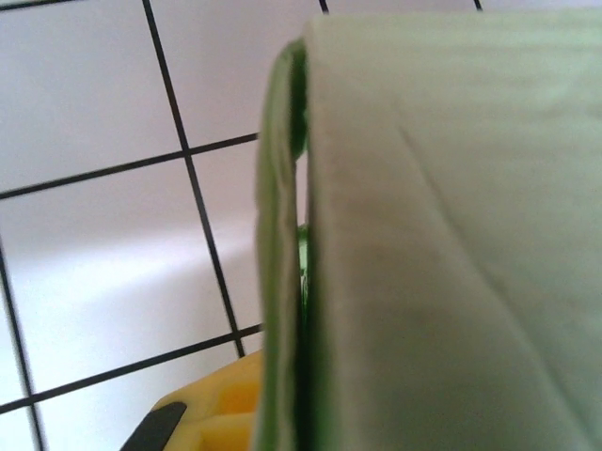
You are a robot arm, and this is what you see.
Tell me how far into the scene the surface at (263, 78) sits, measured from the camera. Use millimetres. Number only. -> 211
How far does the camera sit from the surface at (261, 46)? Use millimetres. Number only. -> 213
I'm wondering how far the surface at (263, 78) is from the surface at (155, 303). Use millimetres. Number only. -> 136
Say the depth of the surface at (184, 319). Use millimetres. Number only. -> 189
Find the depth of the surface at (155, 303). Use millimetres. Number only. -> 188
What's the z-distance of the surface at (171, 337) from the camera? Use millimetres. Number only. -> 187
